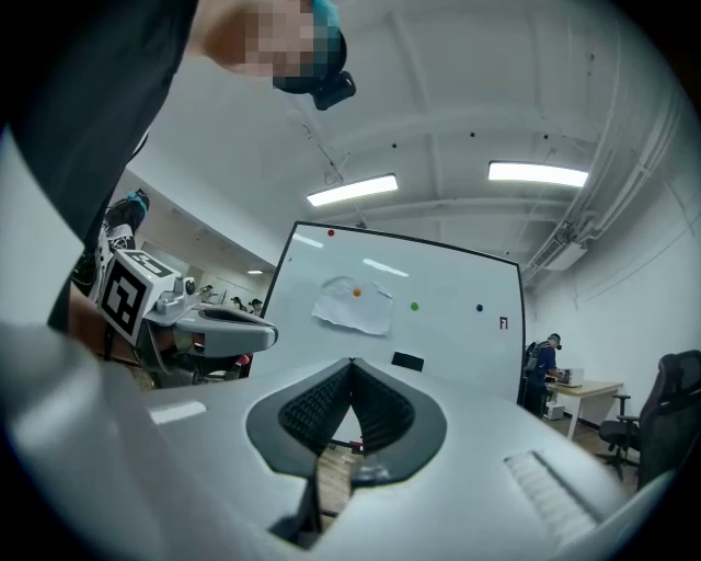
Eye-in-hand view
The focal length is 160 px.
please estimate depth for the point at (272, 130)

Roughly 1.85 meters.

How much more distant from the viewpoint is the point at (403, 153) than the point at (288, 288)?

1.35 meters, approximately.

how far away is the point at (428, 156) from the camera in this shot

The point at (428, 156) sits about 1.95 meters away.

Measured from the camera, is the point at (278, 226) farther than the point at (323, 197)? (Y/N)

Y

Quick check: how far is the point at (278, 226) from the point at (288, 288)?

Estimated: 3.78 meters.

